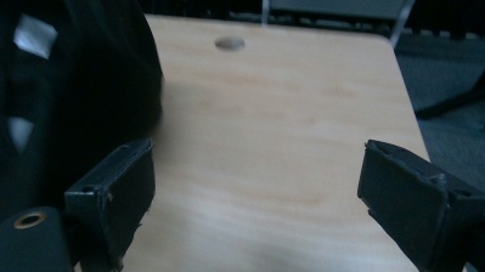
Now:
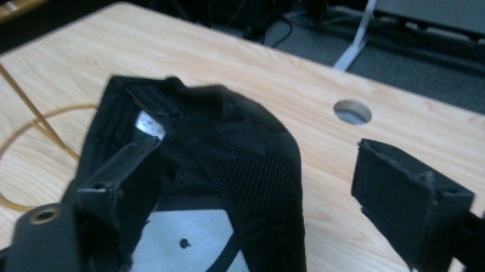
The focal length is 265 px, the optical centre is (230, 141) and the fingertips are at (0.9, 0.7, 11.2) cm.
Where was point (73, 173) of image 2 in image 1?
out of view
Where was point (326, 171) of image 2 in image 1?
[209, 82]
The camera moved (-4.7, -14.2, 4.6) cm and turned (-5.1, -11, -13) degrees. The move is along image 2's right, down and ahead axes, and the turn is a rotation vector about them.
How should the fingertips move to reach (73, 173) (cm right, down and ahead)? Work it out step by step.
Match in image 1: out of view, so can't triangulate
Depth ≈ 29.4 cm
Right of the camera ≈ -17.6 cm
Down from the camera ≈ 3.5 cm
Offset = (right, down, depth) - fingertips = (-17.6, 3.5, 29.4) - (0.9, 0.7, 11.2) = (-18.5, 2.8, 18.2) cm
Would closing now pinch that exact spot? no
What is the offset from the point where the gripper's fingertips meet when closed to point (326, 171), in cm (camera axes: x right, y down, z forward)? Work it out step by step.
Match in image 1: (209, 82)
Lens distortion: small
With the camera's turn undone = (209, 82) rotated by (5.1, 11, 13) degrees = (277, 59)
Shift in y = 59 - 171 = -112 px
Pixels from centre = 59 - 141 = -82 px
Depth = (focal length * move down - pixels from centre * move ahead) / shift = (265 * (-14.2) - (-82) * 4.6) / (-112) = (-3763 - (-377.2)) / (-112) = -3385.8 / (-112) = 30.2 cm
Right of the camera = (x - centre x) * depth / focal length = (326 - 230) * 30.2 / 265 = 10.9 cm
Down from the camera = (y - centre y) * depth / focal length = (171 - 141) * 30.2 / 265 = 3.4 cm
Offset = (right, down, depth) - fingertips = (10.9, 3.4, 30.2) - (0.9, 0.7, 11.2) = (10.0, 2.7, 19.0) cm
Would closing now pinch that exact spot? no
